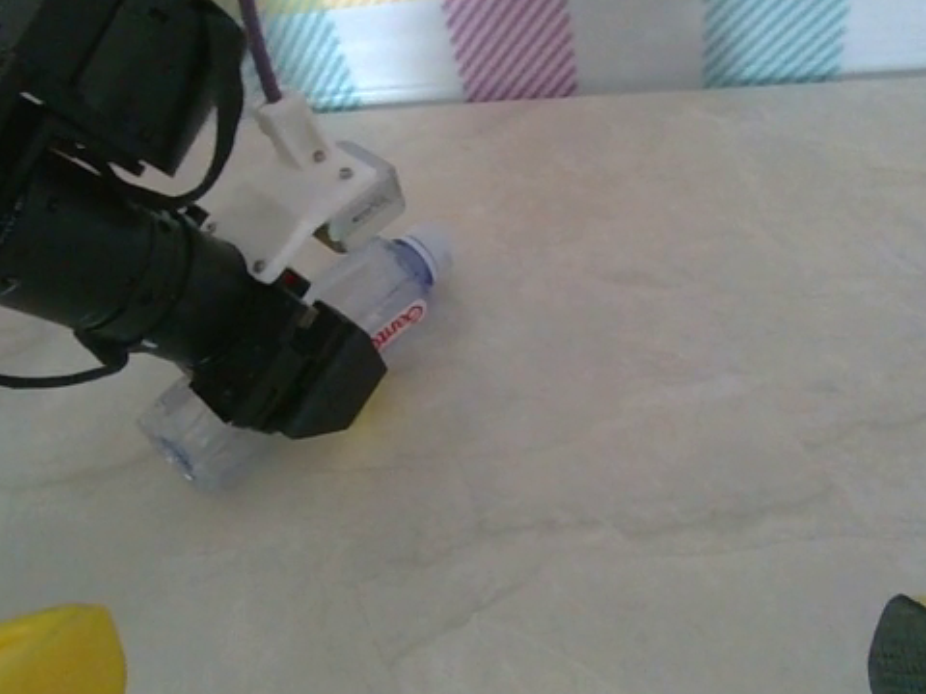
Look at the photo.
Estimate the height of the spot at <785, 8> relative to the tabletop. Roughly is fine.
The spot at <785, 8> is 2 inches above the tabletop.

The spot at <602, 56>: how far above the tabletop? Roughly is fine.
The spot at <602, 56> is 1 inch above the tabletop.

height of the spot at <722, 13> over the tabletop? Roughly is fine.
Measured up from the tabletop, the spot at <722, 13> is at 2 inches.

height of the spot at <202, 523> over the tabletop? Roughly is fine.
Relative to the tabletop, the height of the spot at <202, 523> is 0 inches.

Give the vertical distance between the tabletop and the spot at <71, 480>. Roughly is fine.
Measured up from the tabletop, the spot at <71, 480> is at 0 inches.

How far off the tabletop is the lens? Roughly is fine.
The camera is 12 inches above the tabletop.

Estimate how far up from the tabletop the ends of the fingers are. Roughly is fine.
The fingertips are 8 inches off the tabletop.

